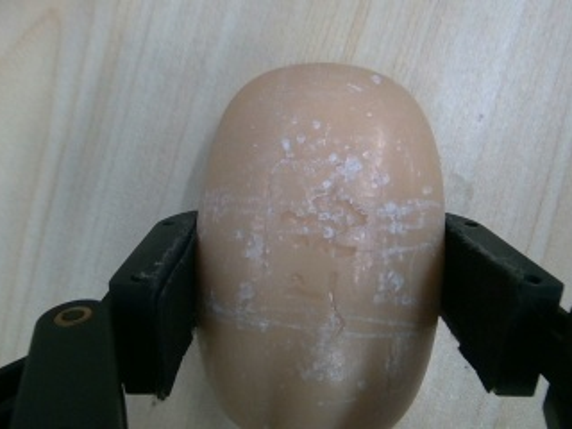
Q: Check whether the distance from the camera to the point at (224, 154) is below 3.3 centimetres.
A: No
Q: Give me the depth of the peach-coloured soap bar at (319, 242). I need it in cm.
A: That's 7.0 centimetres.
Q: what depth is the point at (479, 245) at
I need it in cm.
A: Looks like 7.8 centimetres.
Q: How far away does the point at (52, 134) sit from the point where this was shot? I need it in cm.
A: Maybe 11.2 centimetres.
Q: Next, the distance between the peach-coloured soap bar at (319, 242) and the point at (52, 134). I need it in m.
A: 0.090 metres
